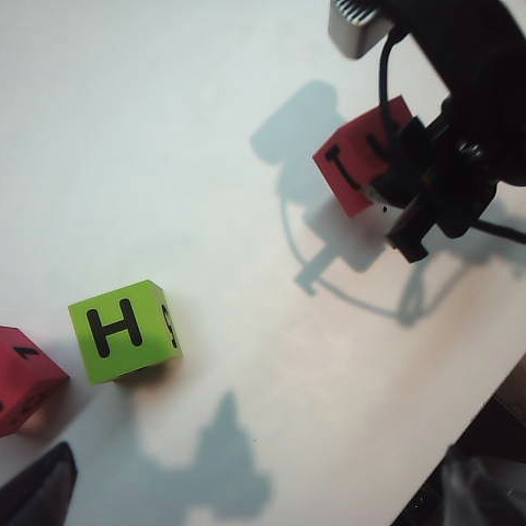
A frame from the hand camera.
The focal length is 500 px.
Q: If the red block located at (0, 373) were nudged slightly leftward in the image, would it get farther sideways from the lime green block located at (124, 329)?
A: yes
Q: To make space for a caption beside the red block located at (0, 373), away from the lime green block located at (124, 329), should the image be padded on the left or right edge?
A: left
